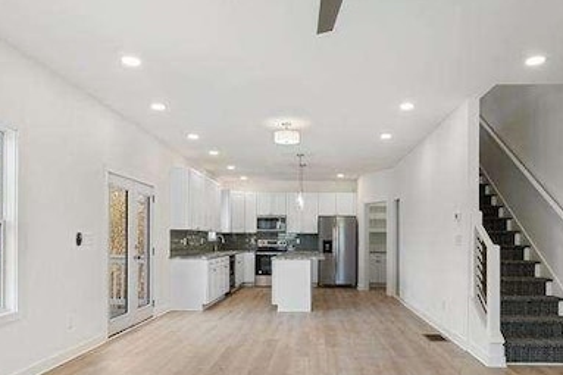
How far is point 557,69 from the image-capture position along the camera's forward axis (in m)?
3.99

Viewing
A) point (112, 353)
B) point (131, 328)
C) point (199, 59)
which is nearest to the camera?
point (199, 59)

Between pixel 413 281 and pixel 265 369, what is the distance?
3.99 m

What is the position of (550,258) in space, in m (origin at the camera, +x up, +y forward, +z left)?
(-0.86, 4.94, -3.27)

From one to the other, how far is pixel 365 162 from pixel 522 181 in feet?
11.2

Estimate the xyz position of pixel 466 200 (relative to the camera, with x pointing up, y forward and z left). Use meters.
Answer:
(-0.15, 4.67, -2.07)

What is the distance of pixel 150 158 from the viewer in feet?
22.3

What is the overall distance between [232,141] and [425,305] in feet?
13.1

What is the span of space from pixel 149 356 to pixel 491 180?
553 cm

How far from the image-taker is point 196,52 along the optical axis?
3.81m

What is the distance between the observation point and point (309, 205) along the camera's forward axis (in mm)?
11231

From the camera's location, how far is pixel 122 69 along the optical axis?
14.1 feet

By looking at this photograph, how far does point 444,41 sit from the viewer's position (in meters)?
3.49

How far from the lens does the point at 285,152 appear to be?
770 cm

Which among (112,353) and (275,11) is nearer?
(275,11)

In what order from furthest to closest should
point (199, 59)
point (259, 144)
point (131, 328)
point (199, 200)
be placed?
point (199, 200) > point (259, 144) > point (131, 328) > point (199, 59)

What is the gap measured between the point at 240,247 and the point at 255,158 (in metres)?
3.99

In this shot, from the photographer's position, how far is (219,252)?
9863mm

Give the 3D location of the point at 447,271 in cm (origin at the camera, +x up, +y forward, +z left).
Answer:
(-108, 531, -214)

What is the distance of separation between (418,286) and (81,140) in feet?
17.3

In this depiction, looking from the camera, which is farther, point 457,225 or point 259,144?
point 259,144

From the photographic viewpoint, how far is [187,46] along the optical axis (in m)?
3.71

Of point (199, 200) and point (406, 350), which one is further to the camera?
point (199, 200)
